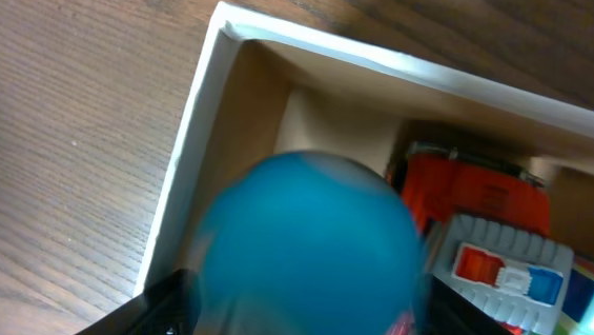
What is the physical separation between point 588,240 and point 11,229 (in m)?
0.308

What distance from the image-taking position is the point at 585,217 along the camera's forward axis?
15.7cm

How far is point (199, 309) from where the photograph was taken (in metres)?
0.079

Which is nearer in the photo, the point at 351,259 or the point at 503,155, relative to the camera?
the point at 351,259

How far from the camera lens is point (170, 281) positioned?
89 millimetres

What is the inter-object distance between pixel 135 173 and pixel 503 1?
19.9 cm

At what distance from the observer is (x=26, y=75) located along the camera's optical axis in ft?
0.612

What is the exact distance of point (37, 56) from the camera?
0.184 meters

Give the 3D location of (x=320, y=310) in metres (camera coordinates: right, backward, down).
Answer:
(0.005, -0.075, 0.032)

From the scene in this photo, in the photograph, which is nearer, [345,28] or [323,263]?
[323,263]

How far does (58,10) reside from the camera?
0.180 m

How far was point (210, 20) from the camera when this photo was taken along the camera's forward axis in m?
0.166

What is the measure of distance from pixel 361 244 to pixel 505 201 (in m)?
0.070

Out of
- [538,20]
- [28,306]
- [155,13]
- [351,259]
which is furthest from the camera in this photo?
[28,306]

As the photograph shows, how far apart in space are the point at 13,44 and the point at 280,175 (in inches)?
7.59

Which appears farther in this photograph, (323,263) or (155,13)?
(155,13)

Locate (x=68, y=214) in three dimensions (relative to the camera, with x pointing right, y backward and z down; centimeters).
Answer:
(-12.8, -19.3, 2.6)

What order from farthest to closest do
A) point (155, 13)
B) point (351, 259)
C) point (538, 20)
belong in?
1. point (155, 13)
2. point (538, 20)
3. point (351, 259)

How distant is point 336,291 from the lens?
0.245 ft

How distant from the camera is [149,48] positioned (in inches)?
6.92

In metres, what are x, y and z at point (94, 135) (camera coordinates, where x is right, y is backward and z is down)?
(-0.109, -0.185, -0.017)
